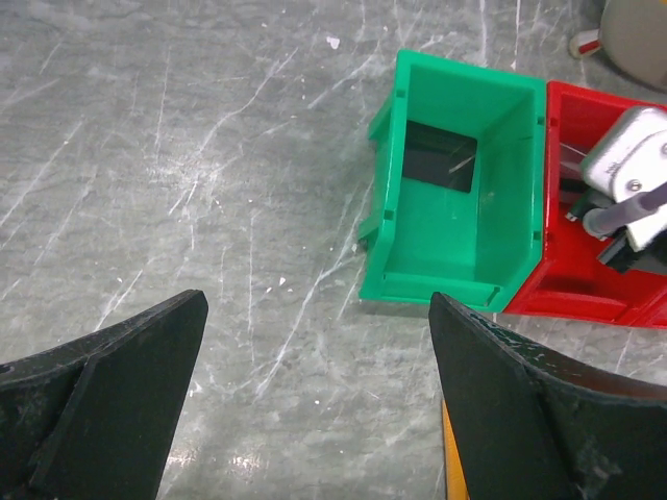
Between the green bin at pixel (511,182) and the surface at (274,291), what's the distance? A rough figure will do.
The distance from the green bin at pixel (511,182) to the surface at (274,291) is 209 mm.

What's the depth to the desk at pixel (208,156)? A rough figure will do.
Relative to the camera, the desk at pixel (208,156) sits at a depth of 340 mm.

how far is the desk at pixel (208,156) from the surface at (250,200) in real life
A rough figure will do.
In the real scene, the surface at (250,200) and the desk at pixel (208,156) are separated by 50 mm, point to point.

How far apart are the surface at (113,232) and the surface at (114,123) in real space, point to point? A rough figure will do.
The actual distance between the surface at (113,232) and the surface at (114,123) is close to 91 mm.

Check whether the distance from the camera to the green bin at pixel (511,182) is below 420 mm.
yes

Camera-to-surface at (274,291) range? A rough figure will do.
The camera is separated from the surface at (274,291) by 335 mm.

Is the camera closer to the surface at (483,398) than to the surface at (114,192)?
yes

